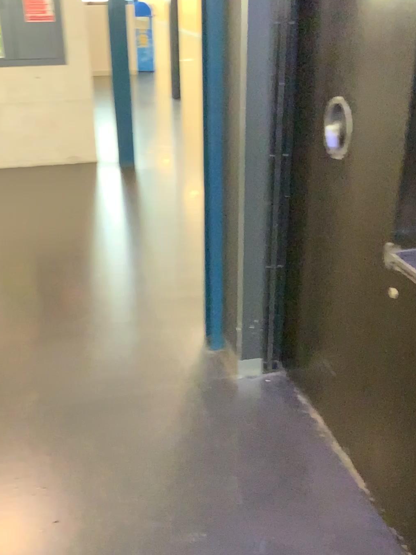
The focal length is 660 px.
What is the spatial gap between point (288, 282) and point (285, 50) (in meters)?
0.90

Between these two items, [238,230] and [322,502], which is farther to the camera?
[238,230]

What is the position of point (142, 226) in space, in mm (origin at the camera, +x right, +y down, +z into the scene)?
(-428, -333, 4366)

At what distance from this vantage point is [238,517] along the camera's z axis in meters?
2.06

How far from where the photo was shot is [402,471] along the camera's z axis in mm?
1881

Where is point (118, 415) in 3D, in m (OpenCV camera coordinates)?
(-0.35, 0.53, 2.55)

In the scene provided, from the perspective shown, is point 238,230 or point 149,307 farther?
point 149,307

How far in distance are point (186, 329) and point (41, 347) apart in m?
0.68

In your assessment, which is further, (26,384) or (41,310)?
(41,310)

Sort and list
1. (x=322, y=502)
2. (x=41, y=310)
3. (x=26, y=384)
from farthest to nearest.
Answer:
1. (x=41, y=310)
2. (x=26, y=384)
3. (x=322, y=502)

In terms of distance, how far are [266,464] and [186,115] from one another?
1.38 meters

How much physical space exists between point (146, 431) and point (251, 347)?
1.93 feet

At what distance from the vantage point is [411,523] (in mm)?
1843

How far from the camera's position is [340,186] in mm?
2113

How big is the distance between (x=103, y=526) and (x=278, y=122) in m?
1.51

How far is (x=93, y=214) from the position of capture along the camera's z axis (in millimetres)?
4604

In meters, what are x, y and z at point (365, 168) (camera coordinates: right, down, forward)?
(0.45, -0.31, 1.88)

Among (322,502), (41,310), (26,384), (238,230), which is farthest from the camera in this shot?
(41,310)

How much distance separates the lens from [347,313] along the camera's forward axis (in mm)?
2183

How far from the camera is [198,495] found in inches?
84.7

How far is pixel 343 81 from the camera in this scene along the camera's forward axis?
204 centimetres

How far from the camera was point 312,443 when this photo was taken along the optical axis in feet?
7.82

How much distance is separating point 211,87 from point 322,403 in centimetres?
122
